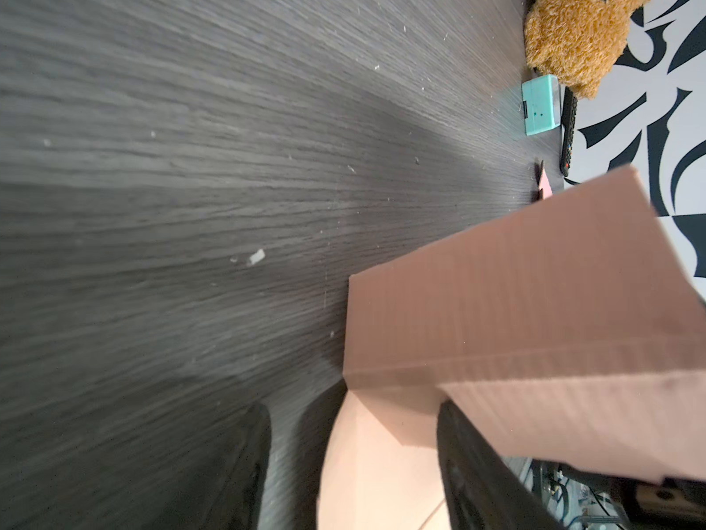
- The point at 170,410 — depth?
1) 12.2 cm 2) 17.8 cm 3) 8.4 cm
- 3) 8.4 cm
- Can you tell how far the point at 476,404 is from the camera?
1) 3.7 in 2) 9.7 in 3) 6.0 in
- 1) 3.7 in
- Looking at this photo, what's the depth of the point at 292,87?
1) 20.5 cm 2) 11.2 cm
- 2) 11.2 cm
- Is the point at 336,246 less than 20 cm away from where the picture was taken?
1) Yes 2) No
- 1) Yes
